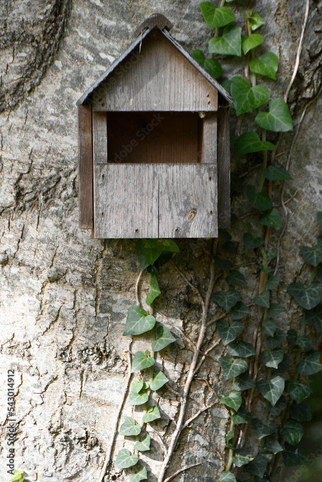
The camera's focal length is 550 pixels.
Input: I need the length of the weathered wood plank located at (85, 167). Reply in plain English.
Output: 5.9 inches or so.
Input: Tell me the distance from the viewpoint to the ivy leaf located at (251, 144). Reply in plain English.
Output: Somewhere near 29.5 inches.
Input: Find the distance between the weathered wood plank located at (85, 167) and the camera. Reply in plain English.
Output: Looks like 26.1 inches.
